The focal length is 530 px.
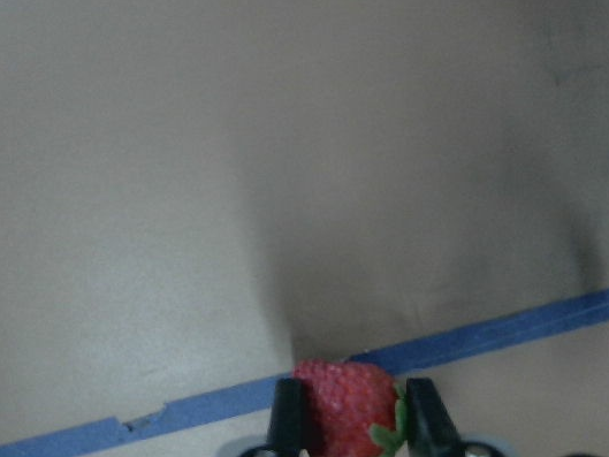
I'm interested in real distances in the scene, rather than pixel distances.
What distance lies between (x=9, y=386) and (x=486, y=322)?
15.5 centimetres

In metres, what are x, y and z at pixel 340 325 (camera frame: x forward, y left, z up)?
(0.168, -0.011, -0.030)

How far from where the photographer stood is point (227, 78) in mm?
158

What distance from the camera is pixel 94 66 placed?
0.159 meters

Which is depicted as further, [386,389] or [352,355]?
[352,355]

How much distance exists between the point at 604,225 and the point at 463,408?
72mm

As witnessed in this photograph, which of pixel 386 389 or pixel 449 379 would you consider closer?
pixel 386 389

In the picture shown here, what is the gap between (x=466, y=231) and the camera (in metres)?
0.162

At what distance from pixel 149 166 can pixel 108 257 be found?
3.2 centimetres

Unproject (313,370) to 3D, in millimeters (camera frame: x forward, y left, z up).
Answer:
(154, -3, -41)

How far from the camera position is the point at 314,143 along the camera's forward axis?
160 millimetres

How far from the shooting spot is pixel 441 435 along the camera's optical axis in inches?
4.89

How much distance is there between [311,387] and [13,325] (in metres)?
0.099

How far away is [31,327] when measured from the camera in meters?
0.173

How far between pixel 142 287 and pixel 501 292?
112 mm

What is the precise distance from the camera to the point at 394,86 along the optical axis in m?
0.157

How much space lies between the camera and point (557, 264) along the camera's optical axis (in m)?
0.163

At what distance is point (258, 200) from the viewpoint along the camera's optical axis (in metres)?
0.164

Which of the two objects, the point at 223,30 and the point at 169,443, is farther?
the point at 169,443

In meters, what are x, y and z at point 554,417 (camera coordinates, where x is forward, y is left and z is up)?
(0.170, -0.080, -0.060)

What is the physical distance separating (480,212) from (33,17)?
145 millimetres
